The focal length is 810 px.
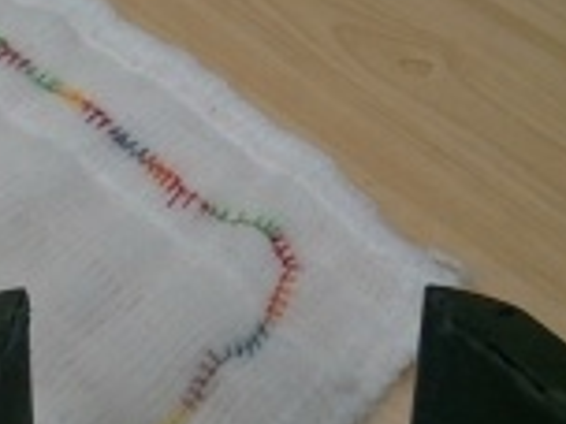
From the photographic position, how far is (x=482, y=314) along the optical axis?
3.76 inches

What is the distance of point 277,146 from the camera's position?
7.85 inches

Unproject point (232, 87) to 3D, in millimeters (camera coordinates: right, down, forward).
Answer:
(-13, -31, 207)

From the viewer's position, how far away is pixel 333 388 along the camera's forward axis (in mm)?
165

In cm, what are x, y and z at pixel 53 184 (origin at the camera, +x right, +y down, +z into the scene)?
(-5.1, -0.6, 17.7)

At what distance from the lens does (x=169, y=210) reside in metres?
0.181

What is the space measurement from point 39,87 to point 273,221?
65 millimetres

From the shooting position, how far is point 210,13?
0.221 metres

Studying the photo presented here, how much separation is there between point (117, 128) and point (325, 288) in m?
0.062

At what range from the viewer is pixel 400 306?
181mm

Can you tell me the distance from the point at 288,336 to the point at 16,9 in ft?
0.363

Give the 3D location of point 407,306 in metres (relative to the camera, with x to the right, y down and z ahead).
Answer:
(0.026, 0.021, 0.182)

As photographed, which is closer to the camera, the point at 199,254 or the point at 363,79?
the point at 199,254

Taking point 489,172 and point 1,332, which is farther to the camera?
point 489,172

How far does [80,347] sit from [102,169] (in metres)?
0.045

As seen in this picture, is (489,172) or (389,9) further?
(389,9)

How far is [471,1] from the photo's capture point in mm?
249

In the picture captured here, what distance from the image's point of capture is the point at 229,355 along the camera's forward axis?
164 mm

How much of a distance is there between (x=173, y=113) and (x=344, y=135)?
0.140 ft

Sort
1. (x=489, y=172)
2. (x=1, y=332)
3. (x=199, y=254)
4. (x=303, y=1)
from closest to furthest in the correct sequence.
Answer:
(x=1, y=332), (x=199, y=254), (x=489, y=172), (x=303, y=1)

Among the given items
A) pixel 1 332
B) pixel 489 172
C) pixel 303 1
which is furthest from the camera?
pixel 303 1

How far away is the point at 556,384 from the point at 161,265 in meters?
0.107

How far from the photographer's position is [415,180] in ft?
0.668
